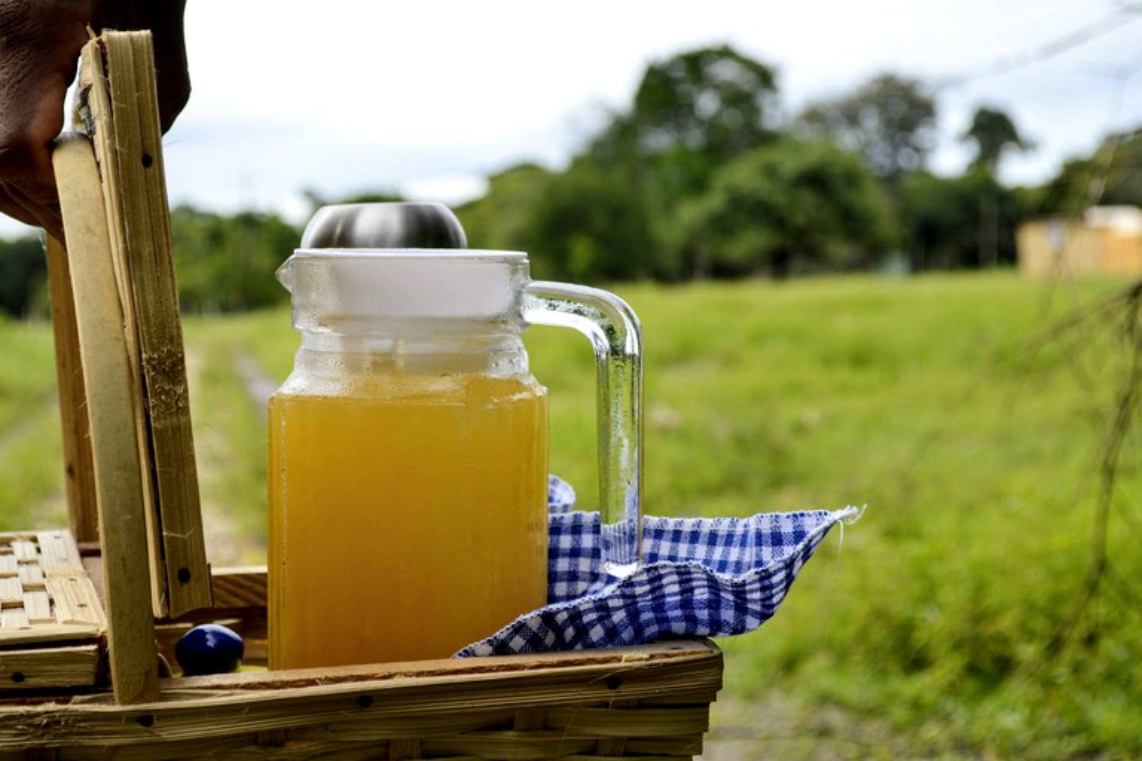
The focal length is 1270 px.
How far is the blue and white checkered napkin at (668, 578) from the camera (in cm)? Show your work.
Edges: (459, 656), (860, 510)
Actual size ~ 26.1 cm
Apparent size = sqrt((860 - 459)**2 + (656 - 510)**2) = 427 px
Distance from the camera = focal length * actual size / apparent size = 1270 * 26.1 / 427 = 77.6 cm
